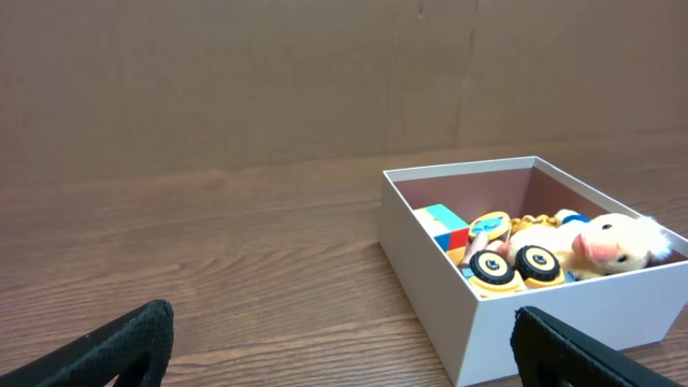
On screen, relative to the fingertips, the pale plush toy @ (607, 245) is higher.
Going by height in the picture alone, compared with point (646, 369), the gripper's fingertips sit higher.
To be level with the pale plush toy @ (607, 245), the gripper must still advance 15.4 cm.
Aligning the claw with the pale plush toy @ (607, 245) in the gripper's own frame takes 20.5 cm right and 8.1 cm down.
